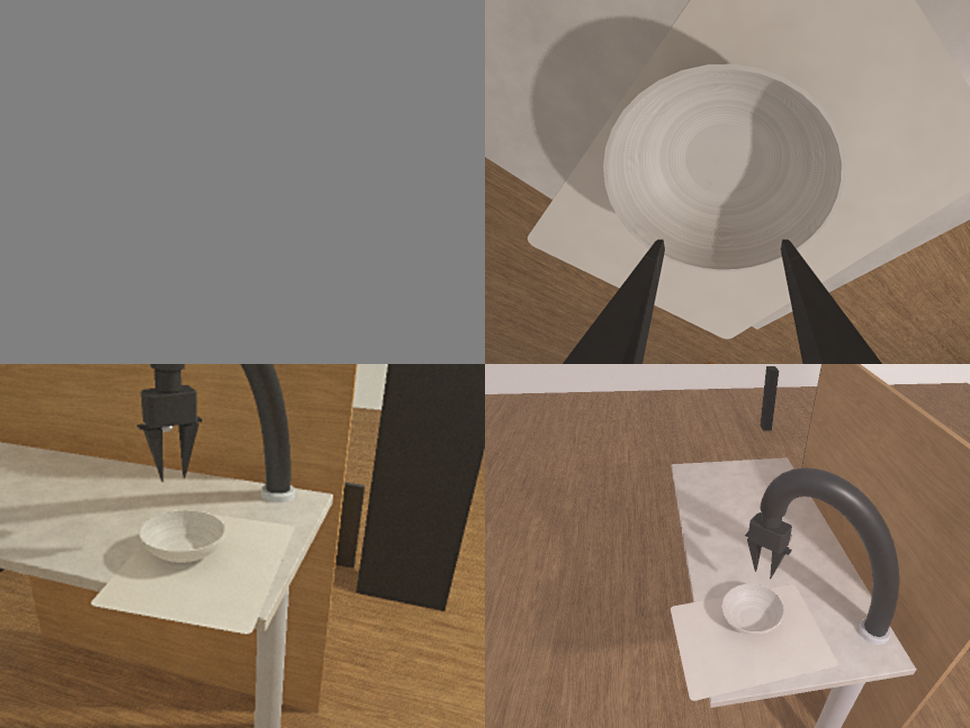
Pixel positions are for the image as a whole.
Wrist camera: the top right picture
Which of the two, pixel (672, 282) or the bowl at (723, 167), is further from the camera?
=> pixel (672, 282)
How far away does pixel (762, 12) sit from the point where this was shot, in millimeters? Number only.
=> 199
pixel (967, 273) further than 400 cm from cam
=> no
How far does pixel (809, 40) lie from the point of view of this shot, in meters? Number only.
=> 0.209
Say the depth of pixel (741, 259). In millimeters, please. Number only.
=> 268
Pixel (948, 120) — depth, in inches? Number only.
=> 9.6
